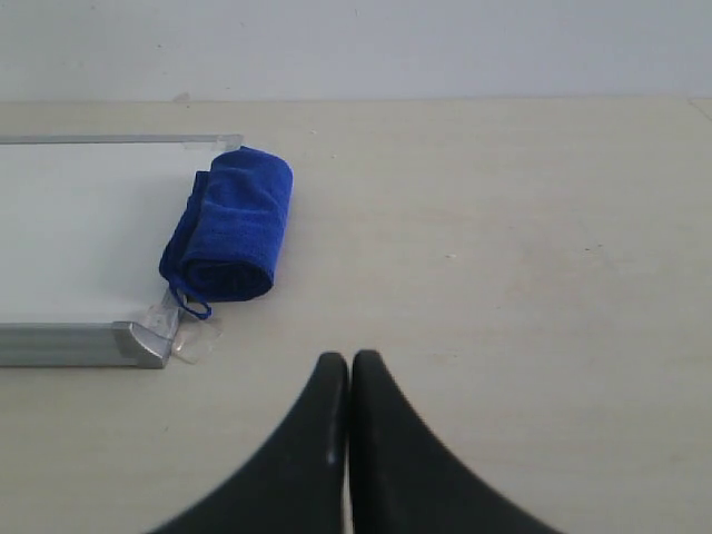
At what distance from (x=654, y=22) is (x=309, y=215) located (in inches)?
16.49

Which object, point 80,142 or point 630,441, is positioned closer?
point 630,441

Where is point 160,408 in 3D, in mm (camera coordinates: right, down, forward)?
(-110, 95, 314)

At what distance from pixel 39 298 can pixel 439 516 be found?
1.288ft

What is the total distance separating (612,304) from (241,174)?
0.940 feet

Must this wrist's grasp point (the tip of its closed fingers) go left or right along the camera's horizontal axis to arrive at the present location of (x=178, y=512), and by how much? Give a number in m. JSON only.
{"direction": "left", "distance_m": 0.084}

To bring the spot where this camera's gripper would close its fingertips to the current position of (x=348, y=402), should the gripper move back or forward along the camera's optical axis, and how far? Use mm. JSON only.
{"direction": "back", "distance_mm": 24}

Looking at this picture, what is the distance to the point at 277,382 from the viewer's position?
0.327m

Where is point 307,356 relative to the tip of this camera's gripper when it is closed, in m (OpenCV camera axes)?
(-0.029, 0.039, 0.221)

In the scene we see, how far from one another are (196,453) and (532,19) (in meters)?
0.519

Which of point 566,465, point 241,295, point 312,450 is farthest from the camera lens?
point 241,295

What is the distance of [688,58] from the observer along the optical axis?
1.958ft

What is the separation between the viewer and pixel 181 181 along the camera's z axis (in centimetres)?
50.3

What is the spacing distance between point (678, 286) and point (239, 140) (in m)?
0.408

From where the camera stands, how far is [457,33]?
1.927 feet

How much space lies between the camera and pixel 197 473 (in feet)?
0.929

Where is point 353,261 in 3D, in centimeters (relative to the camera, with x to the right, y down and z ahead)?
(-0.1, 1.5, 41.1)

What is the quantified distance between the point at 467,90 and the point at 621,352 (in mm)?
380

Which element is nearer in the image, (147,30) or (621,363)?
(621,363)

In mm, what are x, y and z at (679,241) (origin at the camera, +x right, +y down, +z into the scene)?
(244, 0, 416)

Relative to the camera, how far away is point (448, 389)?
0.317 metres

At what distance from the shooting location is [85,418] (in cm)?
31.0

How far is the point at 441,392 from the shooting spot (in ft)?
1.040

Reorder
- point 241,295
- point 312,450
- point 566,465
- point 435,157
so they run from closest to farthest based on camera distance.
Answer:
point 312,450, point 566,465, point 241,295, point 435,157

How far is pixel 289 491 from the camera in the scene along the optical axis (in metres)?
0.068

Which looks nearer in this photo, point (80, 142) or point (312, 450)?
point (312, 450)

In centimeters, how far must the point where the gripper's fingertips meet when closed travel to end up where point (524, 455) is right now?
20.2
